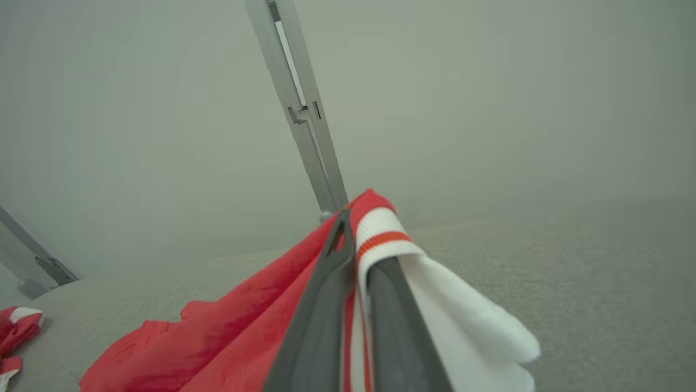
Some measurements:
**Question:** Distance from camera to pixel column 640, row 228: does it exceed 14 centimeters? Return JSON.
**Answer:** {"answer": true}

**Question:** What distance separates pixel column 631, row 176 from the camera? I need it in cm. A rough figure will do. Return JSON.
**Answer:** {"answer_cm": 54}

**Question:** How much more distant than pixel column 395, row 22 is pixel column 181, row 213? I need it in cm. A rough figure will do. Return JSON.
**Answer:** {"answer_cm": 26}

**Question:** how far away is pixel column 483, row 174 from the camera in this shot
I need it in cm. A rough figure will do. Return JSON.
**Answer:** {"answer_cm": 57}

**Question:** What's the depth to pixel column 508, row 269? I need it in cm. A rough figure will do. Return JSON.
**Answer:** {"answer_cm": 28}

